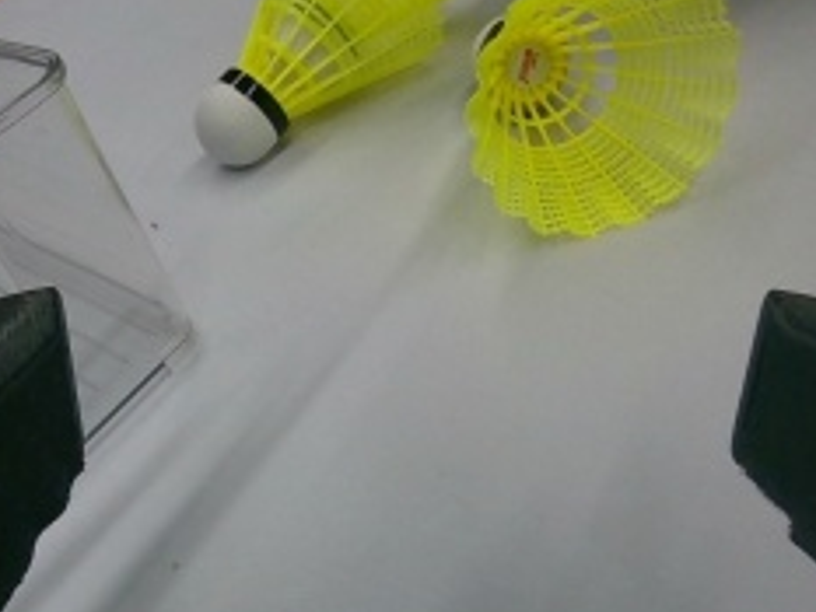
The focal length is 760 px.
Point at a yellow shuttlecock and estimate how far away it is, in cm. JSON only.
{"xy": [607, 54], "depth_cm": 20.1}
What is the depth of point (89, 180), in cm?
15.5
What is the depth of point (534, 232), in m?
0.202
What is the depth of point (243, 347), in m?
0.197
